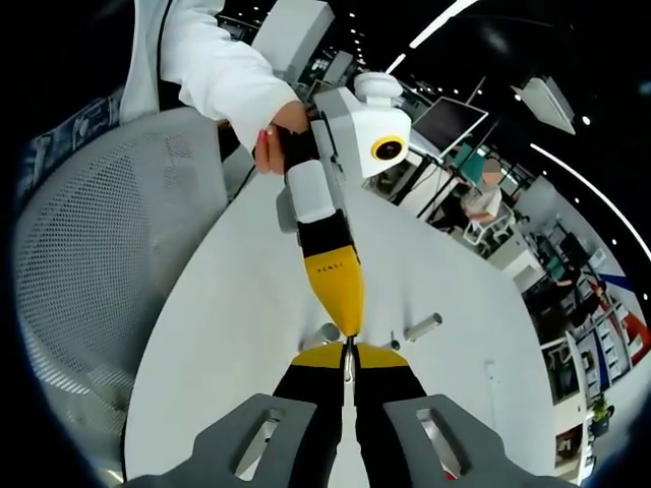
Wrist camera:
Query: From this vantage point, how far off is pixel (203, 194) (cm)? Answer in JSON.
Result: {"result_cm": 26.7}
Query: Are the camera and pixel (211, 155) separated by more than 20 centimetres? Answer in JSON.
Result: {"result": true}
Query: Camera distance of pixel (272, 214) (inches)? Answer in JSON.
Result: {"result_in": 13.8}
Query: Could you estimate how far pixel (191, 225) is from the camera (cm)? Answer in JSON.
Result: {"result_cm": 25.6}
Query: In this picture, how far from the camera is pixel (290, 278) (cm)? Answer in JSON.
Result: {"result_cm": 28.4}
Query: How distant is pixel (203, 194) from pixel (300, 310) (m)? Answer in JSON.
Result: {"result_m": 0.216}
